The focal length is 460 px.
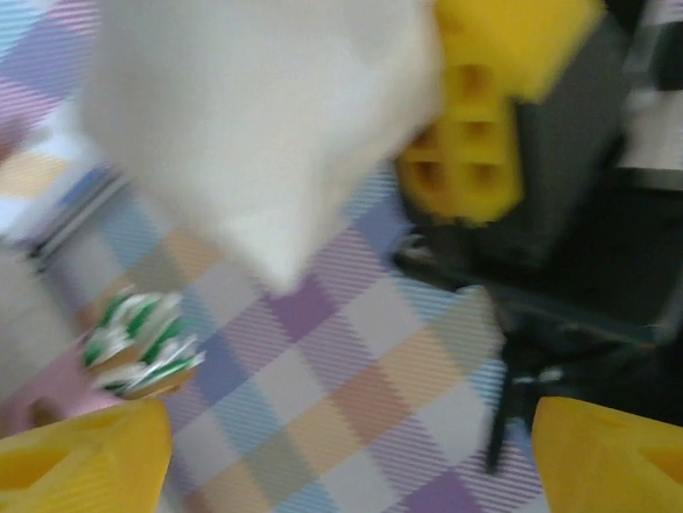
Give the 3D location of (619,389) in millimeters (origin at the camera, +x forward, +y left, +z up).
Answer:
(172, -106, -51)

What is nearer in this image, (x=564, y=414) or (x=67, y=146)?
(x=564, y=414)

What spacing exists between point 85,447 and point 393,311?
0.588 m

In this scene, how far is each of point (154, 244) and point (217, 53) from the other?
720mm

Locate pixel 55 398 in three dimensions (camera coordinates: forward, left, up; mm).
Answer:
(469, 293, -145)

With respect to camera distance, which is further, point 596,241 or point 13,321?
point 13,321

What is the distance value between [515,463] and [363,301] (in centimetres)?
29.4

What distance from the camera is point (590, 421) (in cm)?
7.7

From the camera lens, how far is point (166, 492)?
65.6 cm

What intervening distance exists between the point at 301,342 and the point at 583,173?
1.962 feet

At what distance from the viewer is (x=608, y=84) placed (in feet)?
0.359

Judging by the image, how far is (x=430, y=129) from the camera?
0.389 feet

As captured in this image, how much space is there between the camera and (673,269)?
4.37 inches

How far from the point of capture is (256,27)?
81 millimetres

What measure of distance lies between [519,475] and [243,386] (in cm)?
40.7

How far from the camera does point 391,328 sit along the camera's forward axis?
646 mm

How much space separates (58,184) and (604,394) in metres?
0.754

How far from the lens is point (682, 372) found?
191 millimetres

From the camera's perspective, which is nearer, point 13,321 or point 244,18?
point 244,18

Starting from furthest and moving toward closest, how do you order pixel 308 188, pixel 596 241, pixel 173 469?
pixel 173 469 > pixel 596 241 > pixel 308 188

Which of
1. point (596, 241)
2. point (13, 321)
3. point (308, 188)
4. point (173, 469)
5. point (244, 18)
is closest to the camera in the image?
point (244, 18)

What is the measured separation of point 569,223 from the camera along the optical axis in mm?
132

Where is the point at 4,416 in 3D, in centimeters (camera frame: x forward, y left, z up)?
(49.1, 36.1, -17.2)
